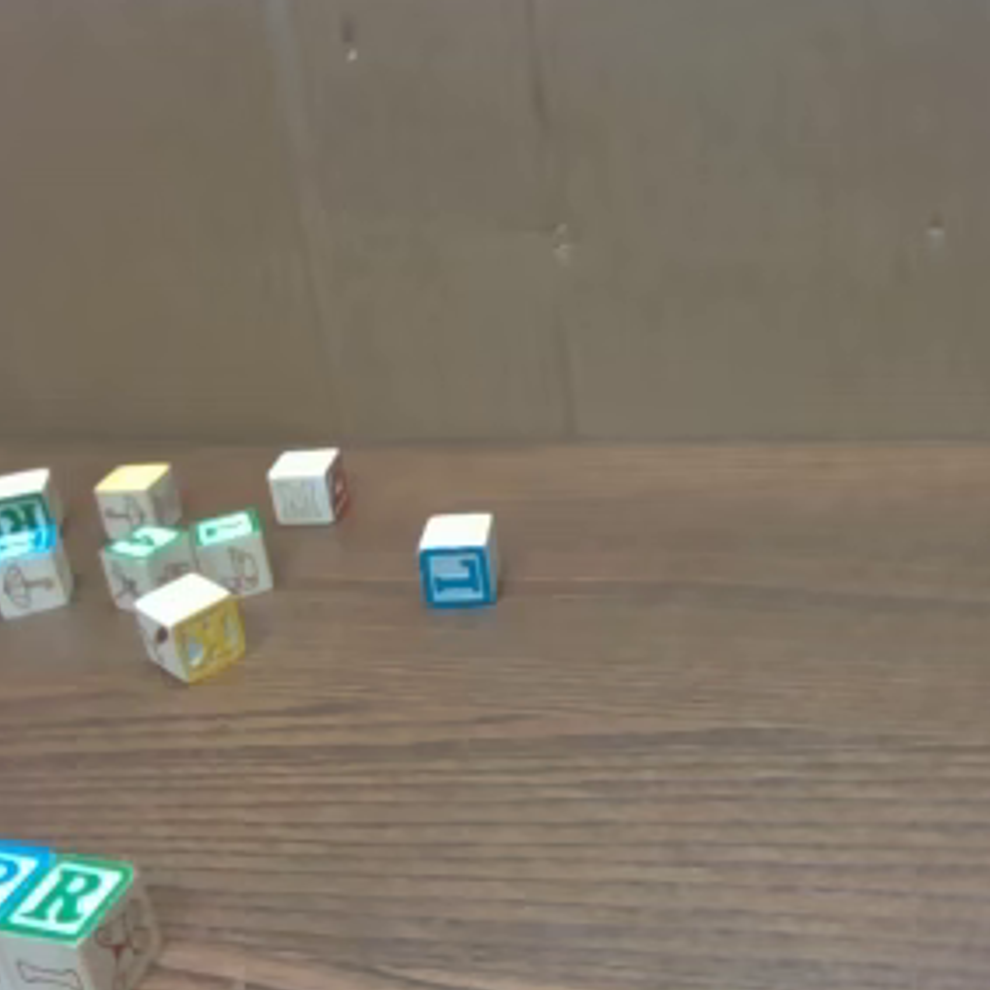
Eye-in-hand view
[request] To touch the green-faced cube at pixel (78, 935), would the camera have to travel farther than the wooden cube at pixel (187, 613) is from it?
[reply] no
[request] If the blue-faced cube at pixel (460, 533) is dragged toward the green-faced cube at pixel (78, 935), which side of the blue-faced cube at pixel (460, 533) leads, left or right?
[reply] left
[request] Which of the blue-faced cube at pixel (460, 533) or the green-faced cube at pixel (78, 935) could be slid right, as the camera sees it, without getting any closer to the other?
[reply] the blue-faced cube
